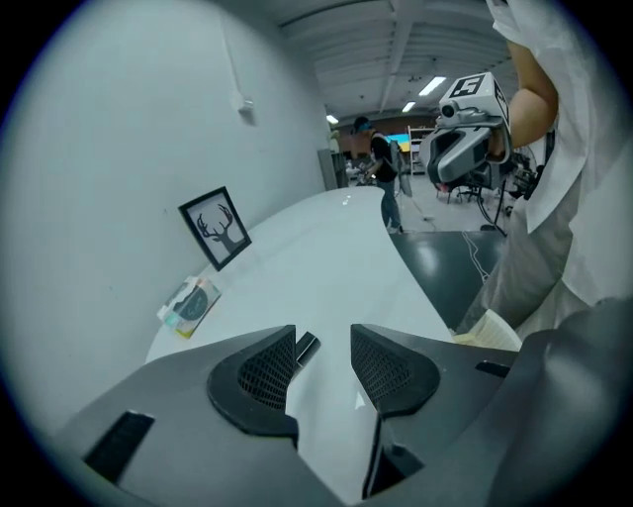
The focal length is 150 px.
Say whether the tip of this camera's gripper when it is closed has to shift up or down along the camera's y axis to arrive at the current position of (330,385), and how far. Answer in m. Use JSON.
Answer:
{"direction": "down", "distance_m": 0.097}

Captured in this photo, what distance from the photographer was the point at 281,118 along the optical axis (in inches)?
32.15

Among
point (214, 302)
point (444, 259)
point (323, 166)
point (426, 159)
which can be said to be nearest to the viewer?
point (426, 159)

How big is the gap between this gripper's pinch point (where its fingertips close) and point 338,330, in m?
0.098

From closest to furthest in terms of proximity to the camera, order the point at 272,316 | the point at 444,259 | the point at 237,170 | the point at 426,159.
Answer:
the point at 426,159 < the point at 272,316 < the point at 237,170 < the point at 444,259

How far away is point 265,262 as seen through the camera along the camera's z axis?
36.9 cm

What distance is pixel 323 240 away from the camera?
1.301 ft

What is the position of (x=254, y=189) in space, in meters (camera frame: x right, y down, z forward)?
(-0.315, -0.301, 0.661)

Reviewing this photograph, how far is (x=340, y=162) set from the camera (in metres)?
1.852

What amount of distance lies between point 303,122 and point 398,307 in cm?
160.3

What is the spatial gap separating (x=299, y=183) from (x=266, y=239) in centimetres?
74.9

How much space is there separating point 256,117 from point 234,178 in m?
0.427

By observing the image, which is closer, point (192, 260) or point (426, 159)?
point (426, 159)

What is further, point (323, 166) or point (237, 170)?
point (323, 166)

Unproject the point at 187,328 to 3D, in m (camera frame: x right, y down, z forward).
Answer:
(-0.250, 0.145, 0.210)

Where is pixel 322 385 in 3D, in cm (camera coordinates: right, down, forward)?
(0.4, 15.1, 13.6)

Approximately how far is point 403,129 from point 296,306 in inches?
231.54

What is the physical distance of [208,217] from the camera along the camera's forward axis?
1.163ft

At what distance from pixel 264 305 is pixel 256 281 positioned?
0.080m

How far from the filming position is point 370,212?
477 mm

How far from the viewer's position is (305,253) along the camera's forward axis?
1.204 feet

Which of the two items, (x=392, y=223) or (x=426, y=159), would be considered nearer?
(x=426, y=159)

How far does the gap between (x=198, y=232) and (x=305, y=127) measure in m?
1.402

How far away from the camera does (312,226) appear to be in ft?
1.605

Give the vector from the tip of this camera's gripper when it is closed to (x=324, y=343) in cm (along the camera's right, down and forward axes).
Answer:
(-0.1, 6.7, 6.9)

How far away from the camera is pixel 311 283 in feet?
0.901

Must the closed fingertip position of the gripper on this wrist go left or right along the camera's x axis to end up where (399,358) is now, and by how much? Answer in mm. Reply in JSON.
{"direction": "right", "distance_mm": 24}
